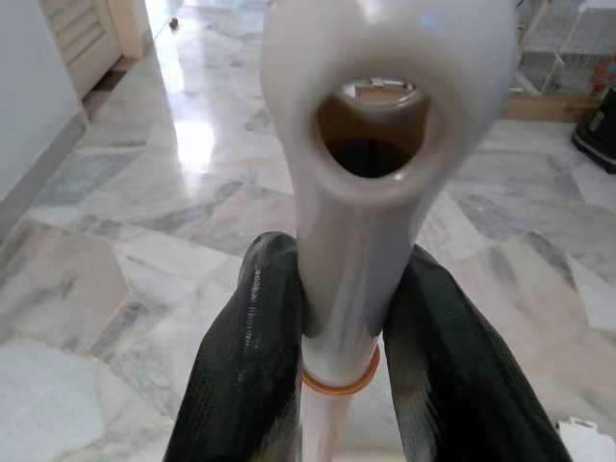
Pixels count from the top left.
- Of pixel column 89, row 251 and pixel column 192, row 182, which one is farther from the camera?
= pixel column 192, row 182
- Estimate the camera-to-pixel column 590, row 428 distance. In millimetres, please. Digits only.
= 764
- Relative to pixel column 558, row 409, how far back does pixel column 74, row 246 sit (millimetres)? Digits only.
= 245
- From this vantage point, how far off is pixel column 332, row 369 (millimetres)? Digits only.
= 99
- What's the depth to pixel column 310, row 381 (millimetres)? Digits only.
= 103
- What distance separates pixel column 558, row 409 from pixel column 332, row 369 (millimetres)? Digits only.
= 931
